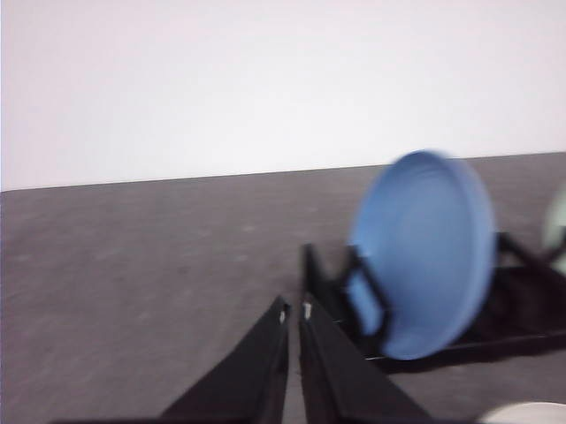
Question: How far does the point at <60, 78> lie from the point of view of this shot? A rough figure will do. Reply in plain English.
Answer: It's about 65 cm away.

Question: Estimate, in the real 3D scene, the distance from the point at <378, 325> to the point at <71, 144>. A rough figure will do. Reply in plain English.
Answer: About 61 cm.

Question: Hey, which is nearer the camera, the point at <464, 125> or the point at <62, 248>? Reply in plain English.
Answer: Should be the point at <62, 248>.

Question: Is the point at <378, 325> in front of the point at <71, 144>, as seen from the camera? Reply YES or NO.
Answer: YES.

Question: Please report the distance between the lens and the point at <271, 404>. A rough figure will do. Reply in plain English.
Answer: It's 8 cm away.

